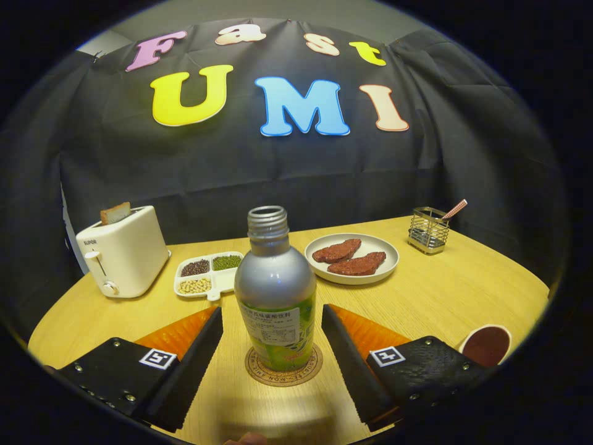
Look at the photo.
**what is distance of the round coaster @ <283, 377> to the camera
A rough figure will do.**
14 cm

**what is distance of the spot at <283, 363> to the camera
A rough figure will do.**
14 cm

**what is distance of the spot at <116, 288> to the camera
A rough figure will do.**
23 cm

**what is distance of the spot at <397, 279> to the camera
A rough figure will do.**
31 cm

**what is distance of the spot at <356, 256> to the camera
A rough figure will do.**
41 cm

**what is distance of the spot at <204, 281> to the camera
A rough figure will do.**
32 cm

